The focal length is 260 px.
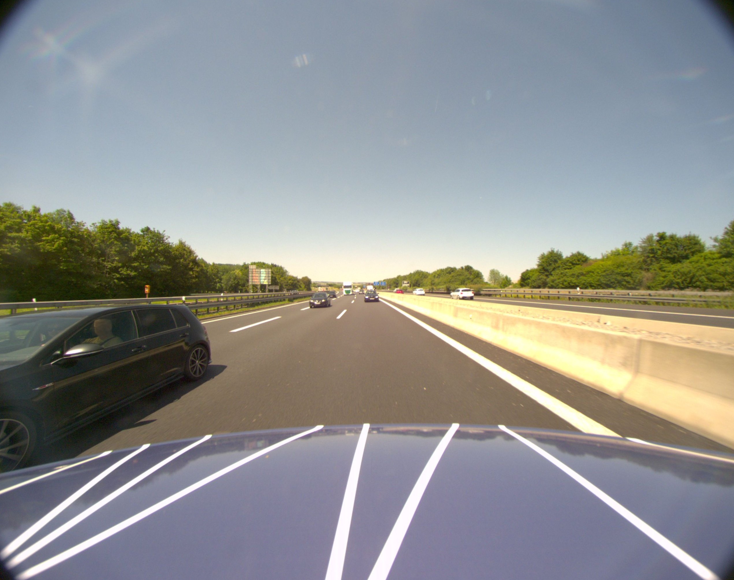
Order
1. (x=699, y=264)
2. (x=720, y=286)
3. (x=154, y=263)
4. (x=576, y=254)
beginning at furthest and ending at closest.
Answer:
(x=576, y=254) → (x=154, y=263) → (x=699, y=264) → (x=720, y=286)

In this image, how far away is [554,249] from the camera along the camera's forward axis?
6429cm

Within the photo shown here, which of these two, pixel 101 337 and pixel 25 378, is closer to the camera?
pixel 25 378

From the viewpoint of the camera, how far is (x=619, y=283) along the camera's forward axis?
46.5 m

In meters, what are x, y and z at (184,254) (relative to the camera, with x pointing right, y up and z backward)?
(-34.01, 6.63, -49.08)

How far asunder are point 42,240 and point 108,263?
23.6 feet

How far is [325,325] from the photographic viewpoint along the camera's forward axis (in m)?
12.6

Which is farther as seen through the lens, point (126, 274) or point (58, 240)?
point (126, 274)

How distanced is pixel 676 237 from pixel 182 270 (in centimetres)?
8237

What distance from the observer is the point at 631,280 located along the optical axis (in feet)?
146

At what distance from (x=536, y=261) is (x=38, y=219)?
9106 cm

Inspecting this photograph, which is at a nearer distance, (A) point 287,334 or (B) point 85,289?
(A) point 287,334

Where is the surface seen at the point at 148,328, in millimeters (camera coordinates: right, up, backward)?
(-3347, -597, -4024)

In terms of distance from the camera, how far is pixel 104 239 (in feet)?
129

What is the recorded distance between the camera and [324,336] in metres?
9.73

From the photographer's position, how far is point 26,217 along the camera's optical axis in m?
34.4

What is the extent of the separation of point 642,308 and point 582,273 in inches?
1811

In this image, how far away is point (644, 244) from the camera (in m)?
45.0

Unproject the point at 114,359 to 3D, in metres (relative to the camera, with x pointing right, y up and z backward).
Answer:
(-2.94, -0.81, -3.05)

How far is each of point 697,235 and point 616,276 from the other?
479 inches

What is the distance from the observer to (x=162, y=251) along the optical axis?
47.2 m

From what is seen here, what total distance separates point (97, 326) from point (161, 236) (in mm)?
52757

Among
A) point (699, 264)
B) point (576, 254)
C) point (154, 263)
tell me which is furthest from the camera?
point (576, 254)
